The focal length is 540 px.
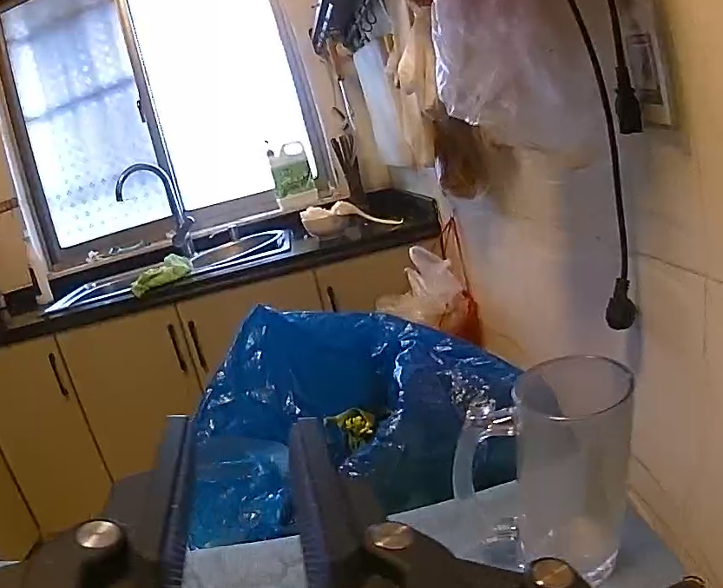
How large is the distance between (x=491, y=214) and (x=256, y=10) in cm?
133.4

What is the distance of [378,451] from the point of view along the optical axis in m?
0.504

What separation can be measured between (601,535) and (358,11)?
4.455ft

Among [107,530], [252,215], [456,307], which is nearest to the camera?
[107,530]

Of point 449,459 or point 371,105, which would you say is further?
point 371,105

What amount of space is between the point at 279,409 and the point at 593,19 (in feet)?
1.921

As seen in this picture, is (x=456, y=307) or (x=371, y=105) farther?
(x=371, y=105)

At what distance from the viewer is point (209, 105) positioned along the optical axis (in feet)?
5.876

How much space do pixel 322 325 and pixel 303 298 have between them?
25.28 inches

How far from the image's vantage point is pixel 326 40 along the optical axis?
1.507 m

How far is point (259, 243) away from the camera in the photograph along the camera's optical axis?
1531 mm

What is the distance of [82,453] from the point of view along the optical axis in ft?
4.489

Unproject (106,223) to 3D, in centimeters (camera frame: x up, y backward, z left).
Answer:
(27.4, -185.6, 96.4)

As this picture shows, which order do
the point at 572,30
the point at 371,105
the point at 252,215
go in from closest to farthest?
the point at 572,30
the point at 371,105
the point at 252,215

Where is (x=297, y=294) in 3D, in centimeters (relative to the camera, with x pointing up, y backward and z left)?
(-0.2, -132.7, 16.0)

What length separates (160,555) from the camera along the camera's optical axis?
0.070m

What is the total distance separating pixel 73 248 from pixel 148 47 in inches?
33.11

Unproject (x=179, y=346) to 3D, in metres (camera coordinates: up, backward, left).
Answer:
(-0.137, -1.318, 0.468)

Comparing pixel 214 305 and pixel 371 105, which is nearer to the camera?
pixel 214 305

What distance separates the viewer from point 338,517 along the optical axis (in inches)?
3.39

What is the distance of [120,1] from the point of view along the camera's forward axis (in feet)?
5.351

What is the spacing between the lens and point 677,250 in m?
0.437

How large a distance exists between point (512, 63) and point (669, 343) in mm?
321
